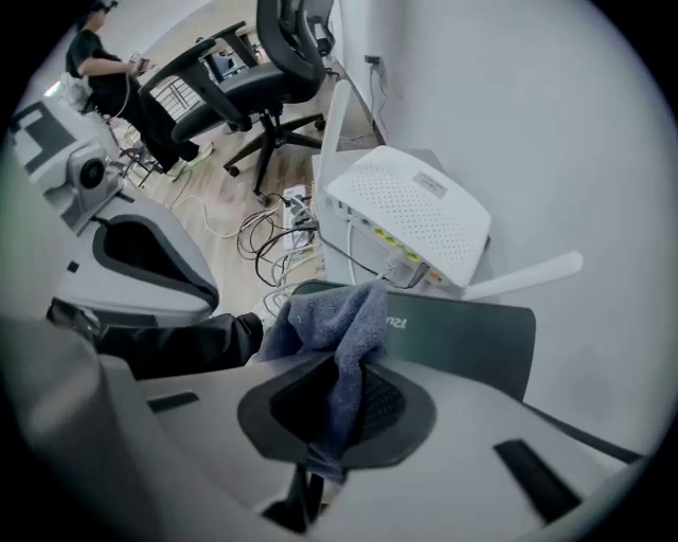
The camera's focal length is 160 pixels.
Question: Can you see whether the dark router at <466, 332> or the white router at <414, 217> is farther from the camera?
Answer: white router

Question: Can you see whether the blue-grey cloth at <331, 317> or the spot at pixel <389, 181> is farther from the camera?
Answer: spot at pixel <389, 181>

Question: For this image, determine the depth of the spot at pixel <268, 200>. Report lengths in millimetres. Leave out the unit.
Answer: 675

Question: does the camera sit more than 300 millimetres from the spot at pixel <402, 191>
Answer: No.

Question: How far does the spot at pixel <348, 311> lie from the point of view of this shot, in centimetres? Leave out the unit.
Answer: 9.4

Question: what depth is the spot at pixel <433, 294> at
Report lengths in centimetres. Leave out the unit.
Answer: 16.5

